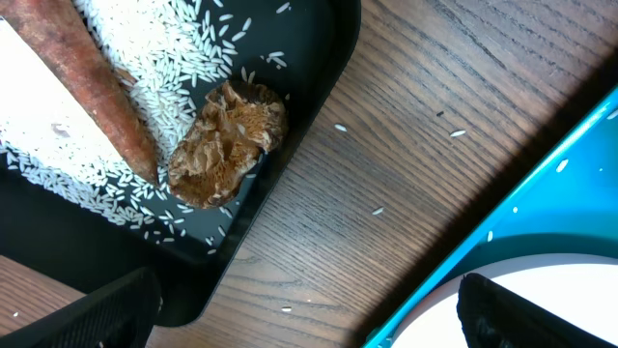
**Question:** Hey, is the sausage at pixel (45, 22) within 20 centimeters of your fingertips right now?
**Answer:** Yes.

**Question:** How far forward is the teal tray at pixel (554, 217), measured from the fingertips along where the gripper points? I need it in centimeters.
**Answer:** Approx. 6.1 centimeters.

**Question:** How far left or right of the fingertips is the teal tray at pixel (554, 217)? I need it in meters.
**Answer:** 0.125 meters to the right.

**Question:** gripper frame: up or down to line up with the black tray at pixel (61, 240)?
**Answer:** Move the gripper down.

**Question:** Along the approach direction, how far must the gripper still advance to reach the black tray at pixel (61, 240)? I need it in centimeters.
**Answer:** About 6.8 centimeters.

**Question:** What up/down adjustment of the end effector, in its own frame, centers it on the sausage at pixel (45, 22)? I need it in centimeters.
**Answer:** Move the gripper 7.2 centimeters up.

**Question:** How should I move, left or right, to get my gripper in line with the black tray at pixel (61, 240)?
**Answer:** I'm going with left.

